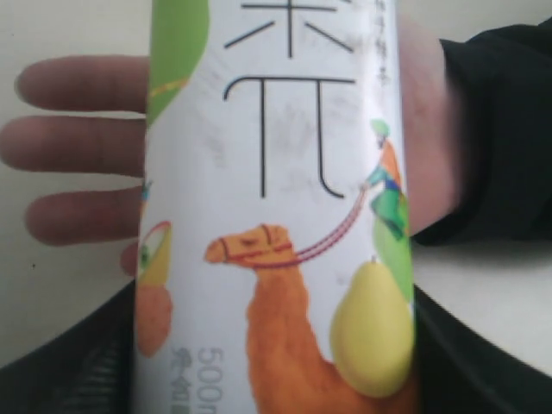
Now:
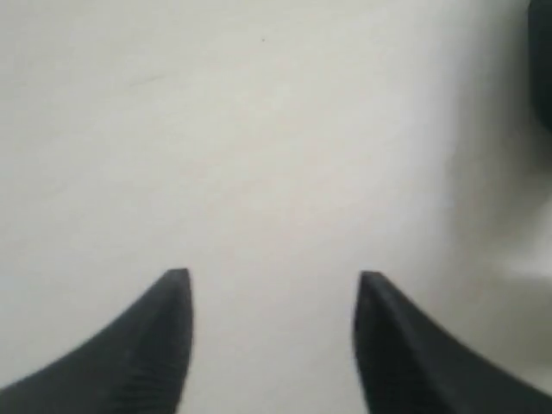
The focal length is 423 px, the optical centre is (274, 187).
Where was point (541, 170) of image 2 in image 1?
out of view
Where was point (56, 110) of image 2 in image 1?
out of view
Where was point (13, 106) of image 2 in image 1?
out of view
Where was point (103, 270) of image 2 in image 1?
out of view
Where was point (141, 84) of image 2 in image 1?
out of view
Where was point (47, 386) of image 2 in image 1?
on the gripper
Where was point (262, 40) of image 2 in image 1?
out of view
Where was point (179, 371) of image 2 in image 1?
on the gripper
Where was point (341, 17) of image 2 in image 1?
out of view
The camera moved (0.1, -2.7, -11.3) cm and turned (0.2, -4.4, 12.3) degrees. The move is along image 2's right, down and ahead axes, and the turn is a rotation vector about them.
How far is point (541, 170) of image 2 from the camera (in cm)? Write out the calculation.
In image 1: out of view, so can't triangulate
Depth by eye ≈ 37.9 cm
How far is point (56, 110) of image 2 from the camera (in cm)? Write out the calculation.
In image 1: out of view, so can't triangulate
Depth by eye ≈ 34.4 cm
